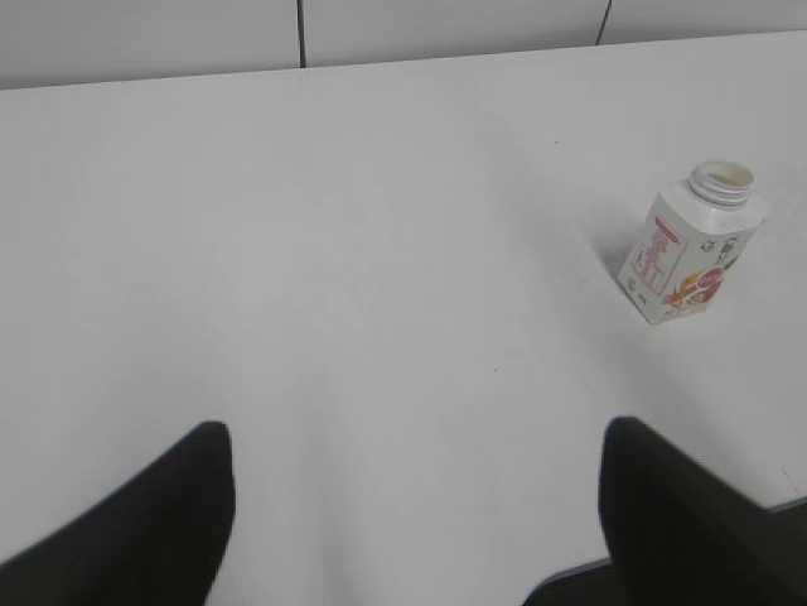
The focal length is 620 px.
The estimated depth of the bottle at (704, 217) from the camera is 400 mm.
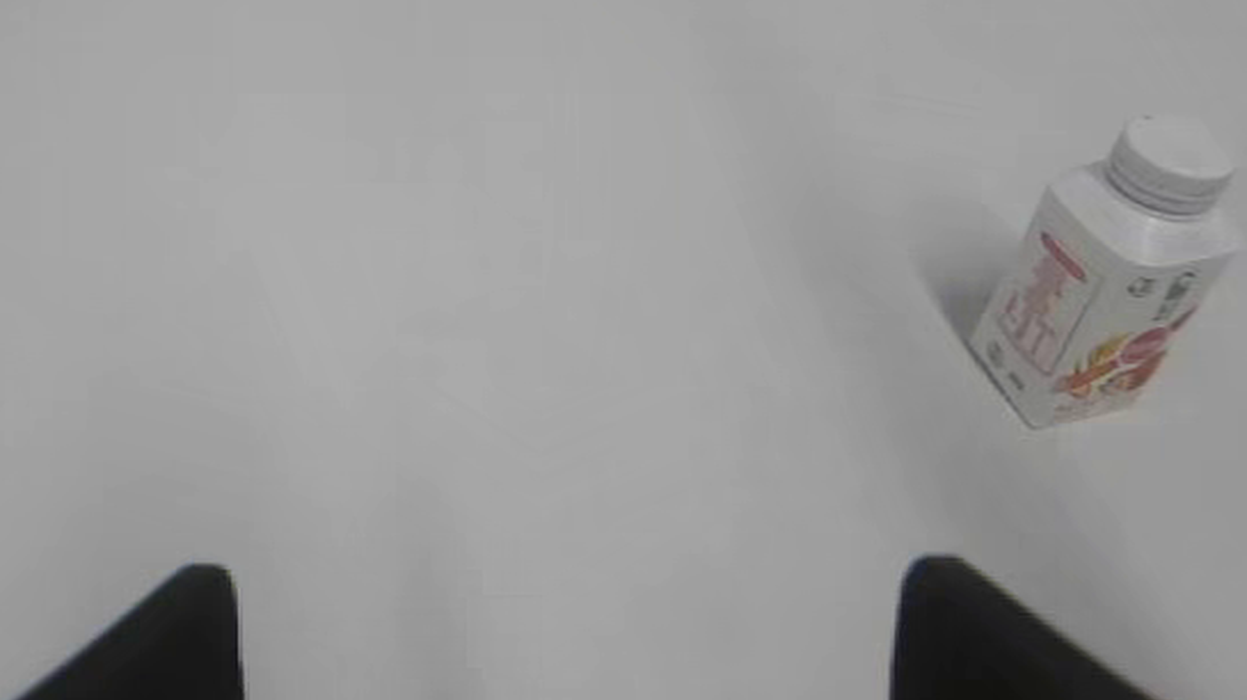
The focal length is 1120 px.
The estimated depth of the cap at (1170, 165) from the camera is 381 mm.
